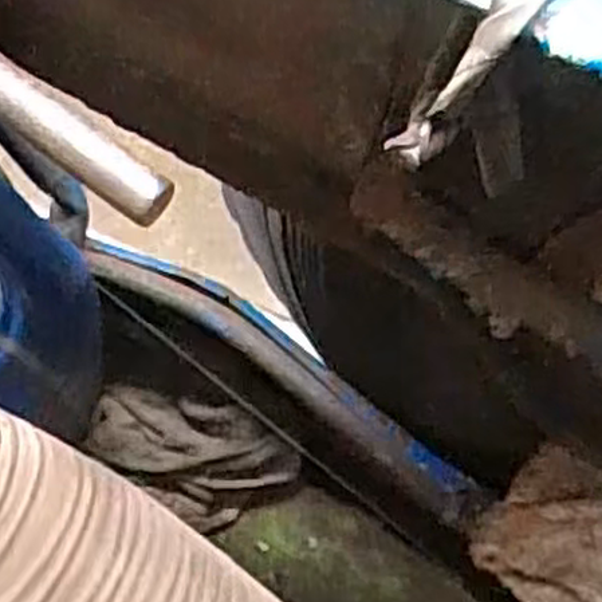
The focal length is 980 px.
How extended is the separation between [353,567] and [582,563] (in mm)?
243

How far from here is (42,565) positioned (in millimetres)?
278

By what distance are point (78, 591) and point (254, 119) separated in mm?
162

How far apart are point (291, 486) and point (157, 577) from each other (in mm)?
363

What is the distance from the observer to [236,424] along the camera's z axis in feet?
2.042

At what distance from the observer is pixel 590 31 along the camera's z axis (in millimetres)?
205

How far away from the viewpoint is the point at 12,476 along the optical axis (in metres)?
0.278

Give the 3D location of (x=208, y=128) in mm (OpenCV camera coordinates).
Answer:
(-33, -61, 345)

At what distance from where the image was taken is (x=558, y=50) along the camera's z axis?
0.205 meters

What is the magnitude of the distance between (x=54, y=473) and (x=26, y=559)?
0.085ft

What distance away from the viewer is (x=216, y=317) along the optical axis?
53.0 cm

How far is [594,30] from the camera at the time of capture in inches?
8.08

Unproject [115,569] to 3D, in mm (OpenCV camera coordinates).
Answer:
(-56, 81, 290)

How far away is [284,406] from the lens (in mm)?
549

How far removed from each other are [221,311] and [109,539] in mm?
249

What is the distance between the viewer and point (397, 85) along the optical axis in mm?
281

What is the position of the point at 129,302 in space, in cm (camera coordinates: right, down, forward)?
(-9.6, 0.1, 53.6)
